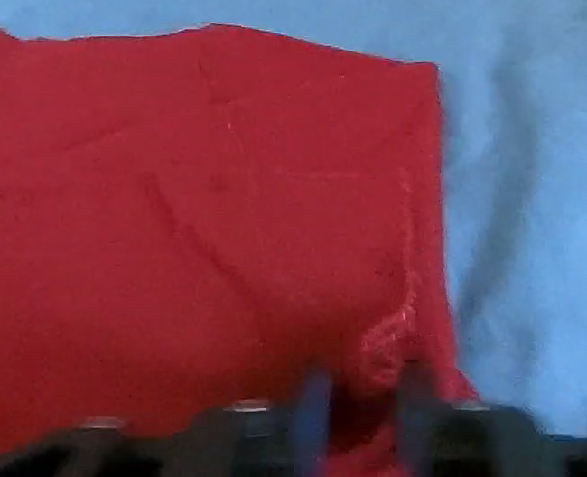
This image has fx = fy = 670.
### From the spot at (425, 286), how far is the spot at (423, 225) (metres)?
0.020 metres

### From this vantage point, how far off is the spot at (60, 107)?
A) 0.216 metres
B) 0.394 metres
A

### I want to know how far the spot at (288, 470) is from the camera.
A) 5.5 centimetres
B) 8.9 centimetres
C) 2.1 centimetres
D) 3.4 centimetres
B

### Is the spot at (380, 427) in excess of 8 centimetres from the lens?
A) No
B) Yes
B

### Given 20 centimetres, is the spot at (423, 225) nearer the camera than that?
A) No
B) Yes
B

